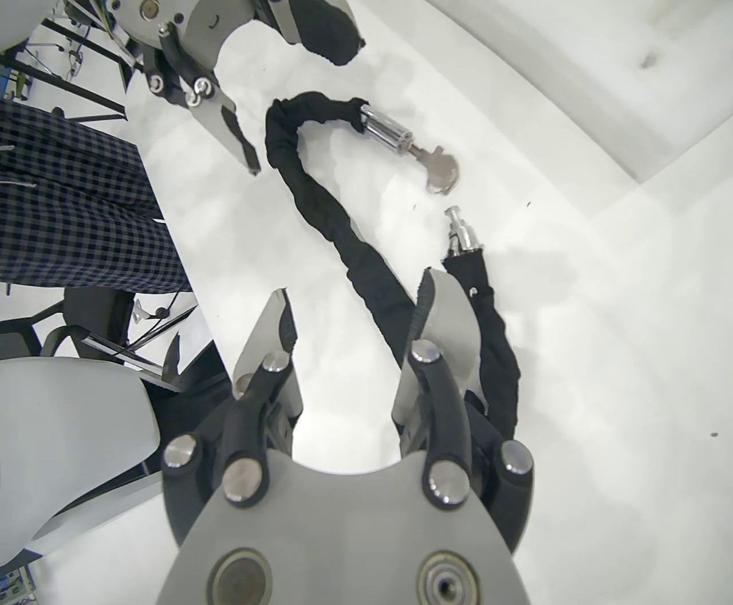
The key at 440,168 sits 8.4 inches from the camera.
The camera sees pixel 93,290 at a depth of 30.1 inches.
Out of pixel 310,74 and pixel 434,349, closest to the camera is pixel 434,349.
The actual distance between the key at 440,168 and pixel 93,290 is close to 40.1 inches.
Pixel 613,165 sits 6.1 inches from the camera.
